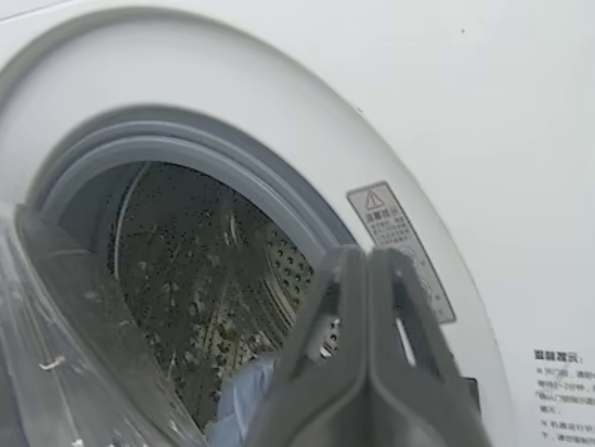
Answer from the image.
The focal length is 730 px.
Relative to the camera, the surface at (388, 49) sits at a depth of 0.299 m.
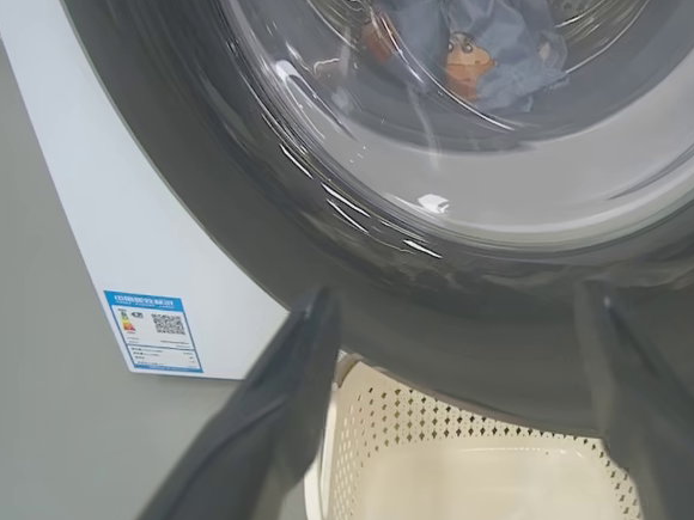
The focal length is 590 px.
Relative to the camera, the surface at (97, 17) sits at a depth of 0.338 m.
